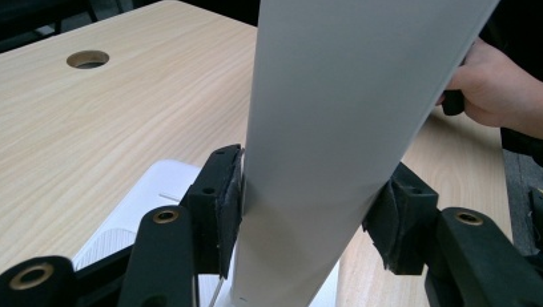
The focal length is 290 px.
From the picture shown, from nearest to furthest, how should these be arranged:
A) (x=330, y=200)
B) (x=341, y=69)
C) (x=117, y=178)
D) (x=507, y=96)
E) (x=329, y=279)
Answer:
1. (x=341, y=69)
2. (x=330, y=200)
3. (x=329, y=279)
4. (x=117, y=178)
5. (x=507, y=96)

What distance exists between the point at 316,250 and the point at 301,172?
38 millimetres

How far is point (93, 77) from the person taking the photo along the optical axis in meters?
0.353

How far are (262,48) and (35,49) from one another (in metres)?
0.457

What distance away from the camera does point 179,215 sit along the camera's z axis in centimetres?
7.0

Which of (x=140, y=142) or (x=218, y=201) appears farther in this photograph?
(x=140, y=142)

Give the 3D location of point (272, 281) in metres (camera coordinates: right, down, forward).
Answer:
(0.000, 0.059, 0.134)

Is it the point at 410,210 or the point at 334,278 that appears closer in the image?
the point at 410,210

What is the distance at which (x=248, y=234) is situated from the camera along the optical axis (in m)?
0.108

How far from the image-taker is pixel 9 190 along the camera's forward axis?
233 mm

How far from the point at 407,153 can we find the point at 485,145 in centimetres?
11.4

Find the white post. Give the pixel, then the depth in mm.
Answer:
(340, 95), 66 mm

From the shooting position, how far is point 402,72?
6.1 centimetres

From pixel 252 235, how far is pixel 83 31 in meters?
0.476

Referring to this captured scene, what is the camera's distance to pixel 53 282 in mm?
53

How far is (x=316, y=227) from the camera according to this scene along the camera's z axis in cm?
9.5

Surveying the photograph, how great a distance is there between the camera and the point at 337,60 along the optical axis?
6.2 centimetres

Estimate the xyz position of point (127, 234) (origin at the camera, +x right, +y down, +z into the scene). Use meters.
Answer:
(-0.109, 0.061, 0.217)
